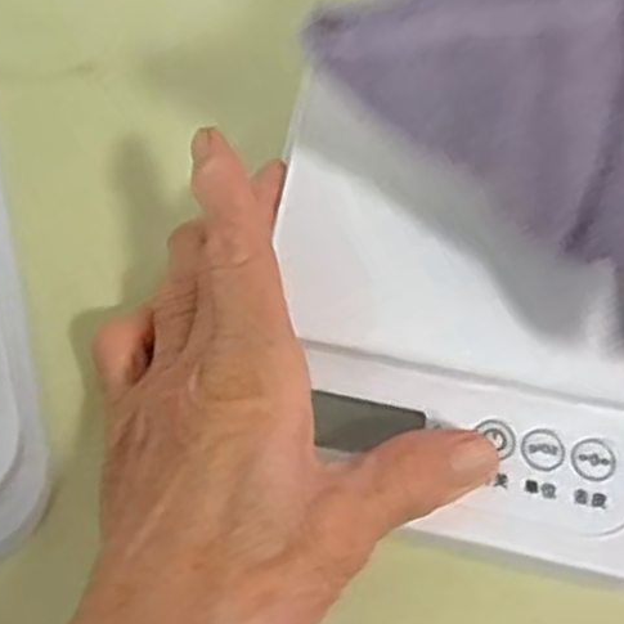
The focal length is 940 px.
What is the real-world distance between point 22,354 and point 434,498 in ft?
0.449

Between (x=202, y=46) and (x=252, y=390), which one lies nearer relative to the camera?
(x=252, y=390)

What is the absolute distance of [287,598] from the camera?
24.0 cm

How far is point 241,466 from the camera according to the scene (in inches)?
9.56

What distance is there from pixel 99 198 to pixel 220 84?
0.231 ft

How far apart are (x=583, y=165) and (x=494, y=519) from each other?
4.14 inches

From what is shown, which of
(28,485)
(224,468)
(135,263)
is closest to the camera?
(224,468)

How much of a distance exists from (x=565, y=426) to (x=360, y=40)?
13.3 centimetres

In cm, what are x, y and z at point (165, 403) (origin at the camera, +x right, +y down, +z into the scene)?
(-4.2, 2.6, 26.5)

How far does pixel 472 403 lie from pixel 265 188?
95mm

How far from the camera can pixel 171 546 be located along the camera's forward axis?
0.782ft

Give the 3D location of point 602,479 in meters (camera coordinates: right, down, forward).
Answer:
(0.086, 0.050, 0.292)

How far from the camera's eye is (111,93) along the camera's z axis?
1.200 feet

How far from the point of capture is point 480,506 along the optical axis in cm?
28.6

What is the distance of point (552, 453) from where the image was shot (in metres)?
0.294

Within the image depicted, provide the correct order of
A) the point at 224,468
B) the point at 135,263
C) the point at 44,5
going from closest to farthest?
the point at 224,468 → the point at 135,263 → the point at 44,5

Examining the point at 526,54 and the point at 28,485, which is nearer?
the point at 526,54

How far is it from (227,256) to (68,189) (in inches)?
4.13

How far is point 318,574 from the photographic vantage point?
24.7cm

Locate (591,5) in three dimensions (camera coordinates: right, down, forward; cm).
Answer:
(7.0, -7.7, 24.3)

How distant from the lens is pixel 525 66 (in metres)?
0.251

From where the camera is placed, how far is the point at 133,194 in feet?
1.140
